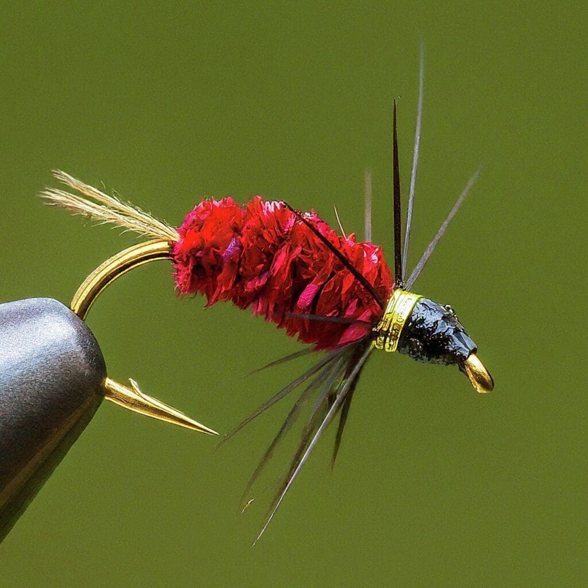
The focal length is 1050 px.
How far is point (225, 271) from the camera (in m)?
0.040
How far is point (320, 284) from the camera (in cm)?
3.9
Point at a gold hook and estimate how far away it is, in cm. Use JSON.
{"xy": [83, 308], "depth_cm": 4.2}
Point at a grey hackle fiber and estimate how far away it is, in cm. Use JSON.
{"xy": [414, 162], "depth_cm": 4.1}
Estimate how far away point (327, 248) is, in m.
0.039
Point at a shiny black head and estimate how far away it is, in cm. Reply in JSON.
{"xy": [442, 341], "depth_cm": 3.9}
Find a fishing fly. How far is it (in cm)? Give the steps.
Position in the image: (298, 291)
Edges: (45, 193), (492, 383)
Size in pixels = sqrt((492 - 45)**2 + (383 - 193)**2) = 486 px
True size ~ 1.9 cm
Depth = focal length * true size / size in pixels = 1050 * 1.9 / 486 = 4.1 cm
